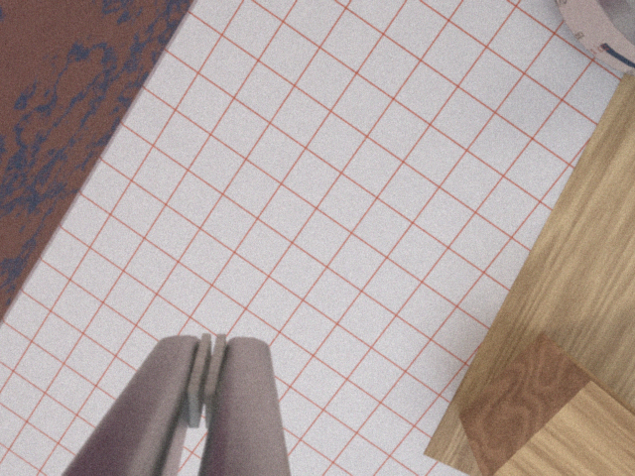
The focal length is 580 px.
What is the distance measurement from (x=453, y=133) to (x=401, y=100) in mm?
21

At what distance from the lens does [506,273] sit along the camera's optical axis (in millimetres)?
211

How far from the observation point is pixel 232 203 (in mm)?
213

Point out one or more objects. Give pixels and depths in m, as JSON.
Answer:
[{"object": "block", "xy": [563, 423], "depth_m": 0.173}]

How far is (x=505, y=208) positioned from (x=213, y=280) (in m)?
0.108

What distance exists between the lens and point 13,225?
835 millimetres

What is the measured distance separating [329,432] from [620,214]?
5.14 inches

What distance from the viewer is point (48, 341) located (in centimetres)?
22.6

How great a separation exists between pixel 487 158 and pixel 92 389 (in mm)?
174

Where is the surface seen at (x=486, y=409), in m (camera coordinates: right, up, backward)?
(0.059, -0.060, -0.207)

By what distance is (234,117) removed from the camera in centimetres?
20.7

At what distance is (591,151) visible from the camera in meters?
0.202

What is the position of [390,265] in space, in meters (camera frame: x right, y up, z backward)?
(0.026, -0.010, -0.213)

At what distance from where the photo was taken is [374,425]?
0.224m

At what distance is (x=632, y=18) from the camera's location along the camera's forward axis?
163mm
